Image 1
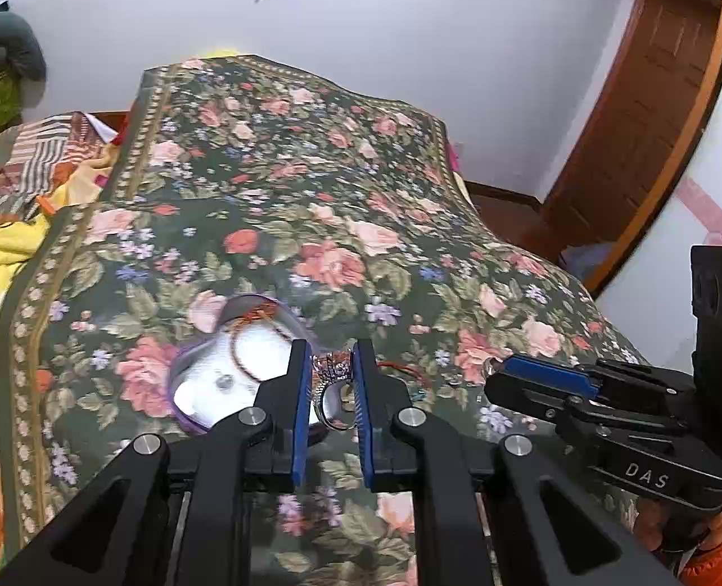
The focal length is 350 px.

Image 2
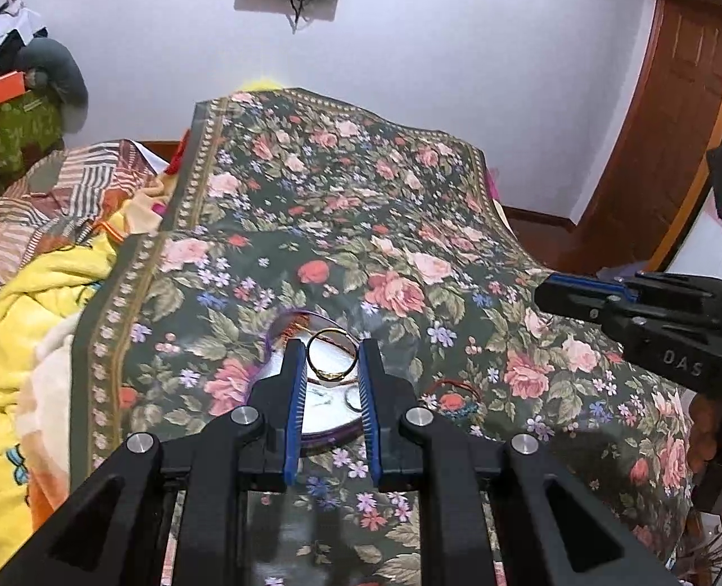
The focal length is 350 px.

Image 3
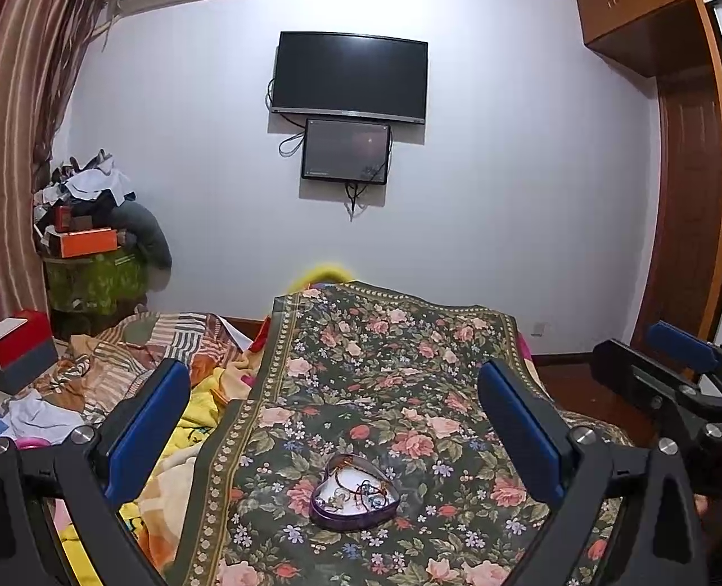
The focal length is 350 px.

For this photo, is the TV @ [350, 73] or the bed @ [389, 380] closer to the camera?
The bed

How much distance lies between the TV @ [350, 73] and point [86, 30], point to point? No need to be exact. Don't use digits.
One hundred sixty-nine centimetres

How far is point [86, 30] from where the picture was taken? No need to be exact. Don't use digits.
One hundred nine centimetres

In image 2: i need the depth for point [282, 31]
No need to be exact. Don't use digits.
One hundred eight centimetres

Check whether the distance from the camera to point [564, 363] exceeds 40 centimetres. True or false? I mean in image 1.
False

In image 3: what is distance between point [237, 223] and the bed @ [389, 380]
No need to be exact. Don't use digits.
One hundred twenty-five centimetres

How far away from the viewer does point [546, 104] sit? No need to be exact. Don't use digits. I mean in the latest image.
One hundred fifty-two centimetres

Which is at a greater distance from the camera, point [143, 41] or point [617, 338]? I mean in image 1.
Point [143, 41]

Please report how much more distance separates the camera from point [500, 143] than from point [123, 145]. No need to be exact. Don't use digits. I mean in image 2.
Ninety-two centimetres

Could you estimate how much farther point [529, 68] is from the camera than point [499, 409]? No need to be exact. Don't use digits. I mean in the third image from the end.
One hundred eighteen centimetres

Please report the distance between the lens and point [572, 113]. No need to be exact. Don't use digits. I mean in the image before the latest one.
One hundred fifty-seven centimetres

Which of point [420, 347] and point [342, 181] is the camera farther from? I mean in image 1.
Point [342, 181]

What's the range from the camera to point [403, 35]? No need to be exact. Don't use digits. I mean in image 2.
One hundred eighteen centimetres

